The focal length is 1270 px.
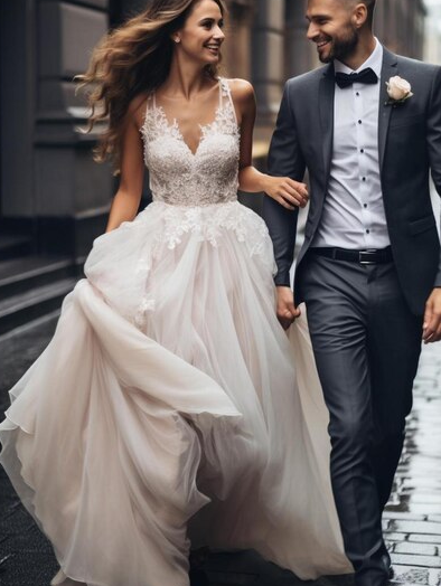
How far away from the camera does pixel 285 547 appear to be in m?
4.50

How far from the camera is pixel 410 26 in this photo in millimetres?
56390

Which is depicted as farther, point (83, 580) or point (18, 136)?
point (18, 136)

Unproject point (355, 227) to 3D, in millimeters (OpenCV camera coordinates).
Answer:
(444, -216, 4183)

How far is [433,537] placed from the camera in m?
4.95

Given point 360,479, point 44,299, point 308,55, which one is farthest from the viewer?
point 308,55

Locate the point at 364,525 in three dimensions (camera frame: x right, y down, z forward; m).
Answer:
(0.45, 0.72, 3.94)

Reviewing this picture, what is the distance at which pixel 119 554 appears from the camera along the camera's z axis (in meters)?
4.03

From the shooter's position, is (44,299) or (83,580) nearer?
(83,580)

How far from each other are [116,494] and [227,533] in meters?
0.63

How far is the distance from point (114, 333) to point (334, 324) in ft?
2.34

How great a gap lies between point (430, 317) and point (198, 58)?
4.01 ft

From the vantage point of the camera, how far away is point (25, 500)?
433 cm

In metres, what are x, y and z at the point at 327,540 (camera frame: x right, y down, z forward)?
(0.38, 0.87, 4.47)

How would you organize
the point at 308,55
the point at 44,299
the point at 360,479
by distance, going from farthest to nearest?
the point at 308,55 > the point at 44,299 > the point at 360,479

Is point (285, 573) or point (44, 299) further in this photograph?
point (44, 299)

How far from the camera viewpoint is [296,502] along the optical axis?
14.5 ft

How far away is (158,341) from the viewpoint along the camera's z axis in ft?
13.9

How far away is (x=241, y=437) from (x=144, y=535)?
0.44m

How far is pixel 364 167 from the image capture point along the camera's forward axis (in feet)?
13.6

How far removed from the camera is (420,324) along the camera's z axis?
14.0 feet

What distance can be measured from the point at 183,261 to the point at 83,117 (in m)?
8.05

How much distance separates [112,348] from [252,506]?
32.5 inches
